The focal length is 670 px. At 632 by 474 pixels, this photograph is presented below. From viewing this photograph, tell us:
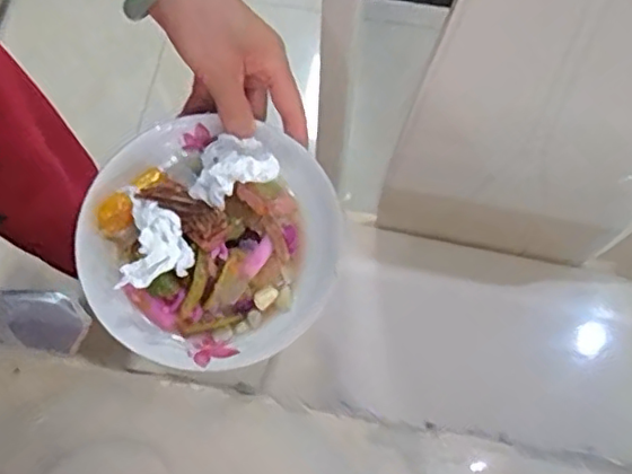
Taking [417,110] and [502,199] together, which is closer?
[417,110]

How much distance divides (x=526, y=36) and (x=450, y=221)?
0.276 m

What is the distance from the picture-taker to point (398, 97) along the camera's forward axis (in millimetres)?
1419

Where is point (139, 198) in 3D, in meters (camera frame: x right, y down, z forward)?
(-0.113, -0.025, 0.431)

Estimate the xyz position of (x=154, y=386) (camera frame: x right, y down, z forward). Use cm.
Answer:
(-9.8, 9.0, 40.3)

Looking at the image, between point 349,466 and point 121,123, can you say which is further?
point 121,123

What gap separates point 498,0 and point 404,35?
94.1 centimetres

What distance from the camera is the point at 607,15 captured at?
1.517ft

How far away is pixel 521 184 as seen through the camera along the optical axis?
0.608 meters

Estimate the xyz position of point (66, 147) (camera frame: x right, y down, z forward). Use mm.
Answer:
(-298, -106, 806)

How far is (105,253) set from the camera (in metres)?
0.446

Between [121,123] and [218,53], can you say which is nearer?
[218,53]

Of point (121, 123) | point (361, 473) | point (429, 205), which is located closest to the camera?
point (361, 473)

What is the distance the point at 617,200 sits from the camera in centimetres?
58.6

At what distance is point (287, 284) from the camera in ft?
1.459

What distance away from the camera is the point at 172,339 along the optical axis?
1.419ft

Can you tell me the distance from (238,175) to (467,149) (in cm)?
23.1

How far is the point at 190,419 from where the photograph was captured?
15.33 inches

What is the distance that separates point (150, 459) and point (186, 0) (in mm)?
269

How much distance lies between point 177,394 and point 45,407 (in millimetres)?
76

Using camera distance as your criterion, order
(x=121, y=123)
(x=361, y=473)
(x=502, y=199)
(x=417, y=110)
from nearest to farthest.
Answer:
(x=361, y=473) < (x=417, y=110) < (x=502, y=199) < (x=121, y=123)

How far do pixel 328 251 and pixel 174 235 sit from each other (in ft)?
0.329

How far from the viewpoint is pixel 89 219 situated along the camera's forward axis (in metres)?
0.438
